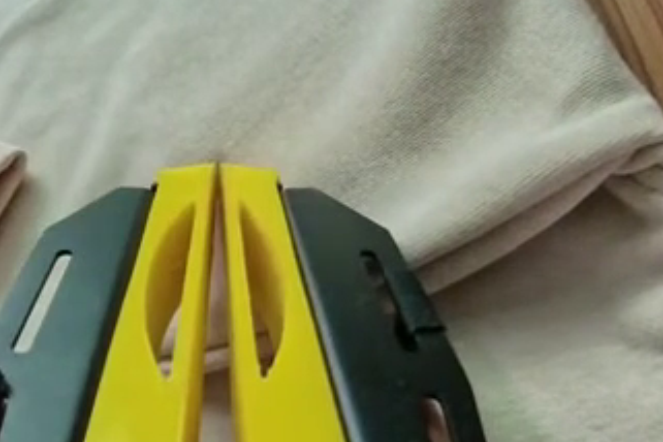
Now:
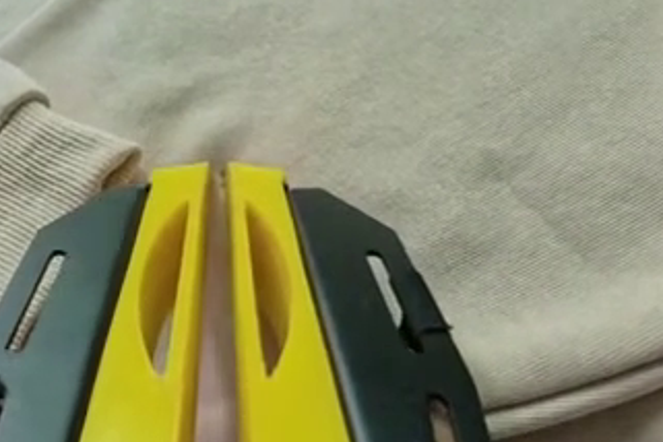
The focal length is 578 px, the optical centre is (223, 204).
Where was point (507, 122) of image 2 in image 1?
[225, 115]
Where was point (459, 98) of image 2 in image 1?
[201, 99]
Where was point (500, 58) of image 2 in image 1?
[233, 62]
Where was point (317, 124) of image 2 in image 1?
[118, 133]
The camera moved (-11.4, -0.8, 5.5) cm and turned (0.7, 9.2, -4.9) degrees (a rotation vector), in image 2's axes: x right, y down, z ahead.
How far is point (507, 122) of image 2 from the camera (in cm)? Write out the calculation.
Match in image 1: (225, 115)
Lens distortion: too large to triangulate
Depth by eye ≈ 15.8 cm
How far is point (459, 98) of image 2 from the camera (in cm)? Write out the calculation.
Match in image 1: (201, 99)
Lens distortion: too large to triangulate
Depth by eye ≈ 16.8 cm
